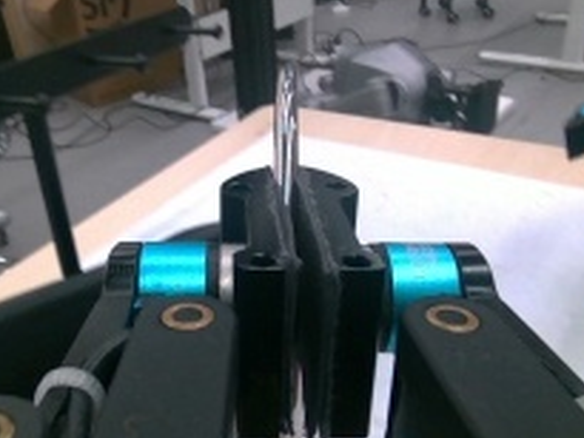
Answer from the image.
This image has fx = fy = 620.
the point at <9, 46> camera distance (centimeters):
257
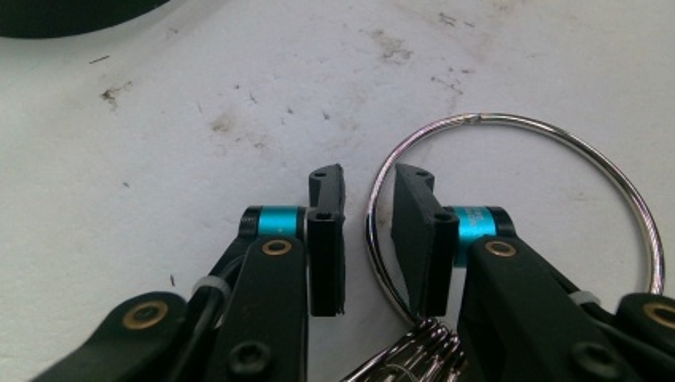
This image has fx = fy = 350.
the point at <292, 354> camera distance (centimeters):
5
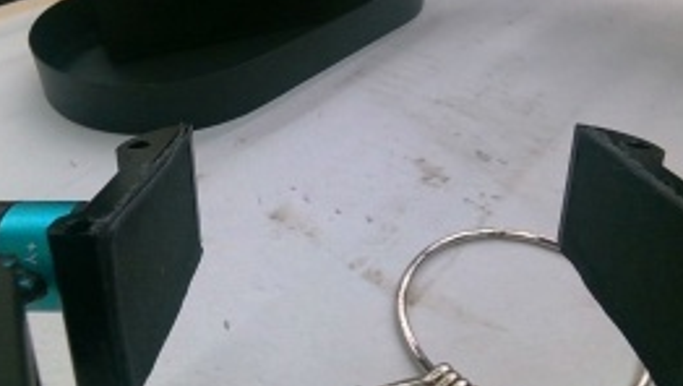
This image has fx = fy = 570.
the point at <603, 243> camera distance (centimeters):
10
